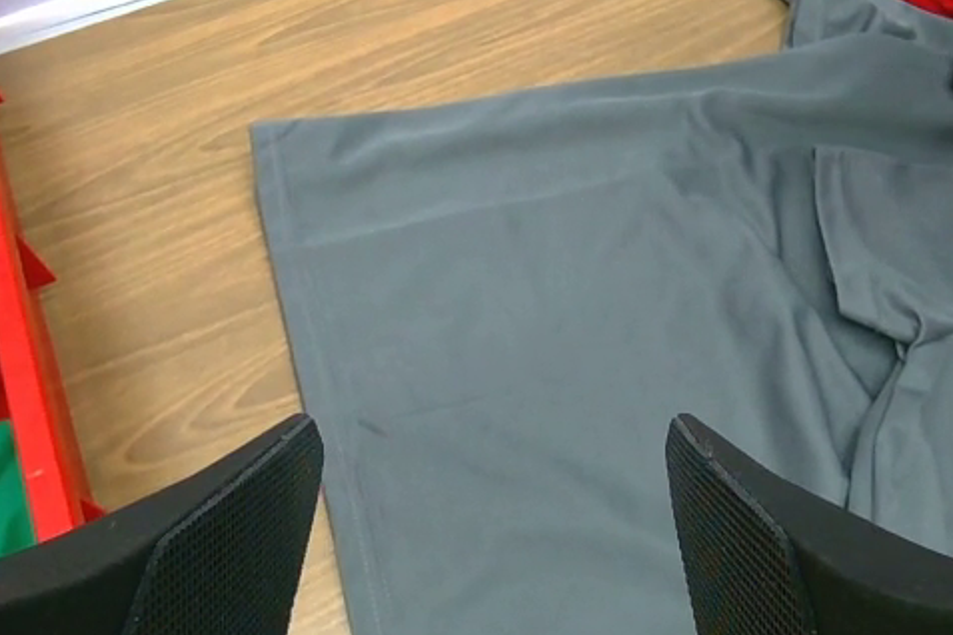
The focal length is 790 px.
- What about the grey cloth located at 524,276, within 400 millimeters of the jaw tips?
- Yes
